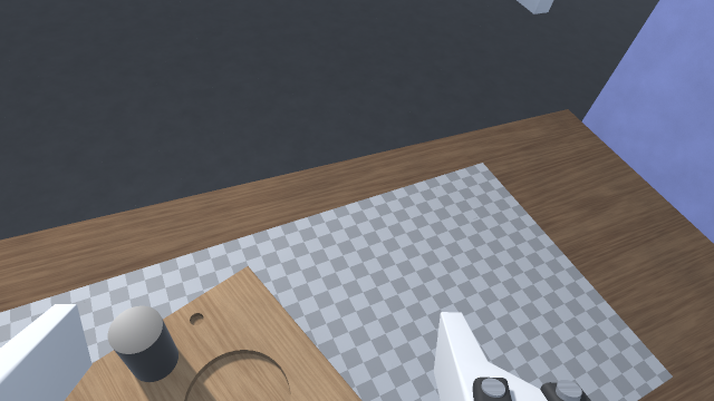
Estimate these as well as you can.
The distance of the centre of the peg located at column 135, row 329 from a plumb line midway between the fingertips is 0.075 m.
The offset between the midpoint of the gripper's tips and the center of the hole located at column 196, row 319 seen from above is 0.078 m.
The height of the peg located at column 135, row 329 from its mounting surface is 0.037 m.
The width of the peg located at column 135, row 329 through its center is 0.023 m.
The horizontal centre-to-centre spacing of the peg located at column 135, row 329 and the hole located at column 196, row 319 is 0.028 m.
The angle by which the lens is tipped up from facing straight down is 41°.
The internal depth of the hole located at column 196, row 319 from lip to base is 0.004 m.
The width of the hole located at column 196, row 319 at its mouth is 0.007 m.
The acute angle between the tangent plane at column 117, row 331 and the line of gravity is 90°.
